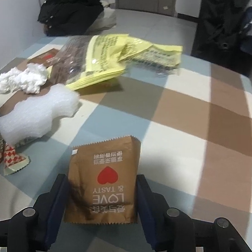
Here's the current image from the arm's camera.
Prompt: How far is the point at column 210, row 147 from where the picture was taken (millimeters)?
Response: 162 millimeters.

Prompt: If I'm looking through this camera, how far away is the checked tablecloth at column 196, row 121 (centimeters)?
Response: 18.4 centimeters.

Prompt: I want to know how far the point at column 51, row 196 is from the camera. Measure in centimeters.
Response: 8.2 centimeters.

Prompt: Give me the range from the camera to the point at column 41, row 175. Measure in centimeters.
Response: 13.8 centimeters.

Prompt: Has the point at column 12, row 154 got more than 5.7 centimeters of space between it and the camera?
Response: Yes.

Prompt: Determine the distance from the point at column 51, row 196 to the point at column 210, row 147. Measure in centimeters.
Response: 15.2 centimeters.

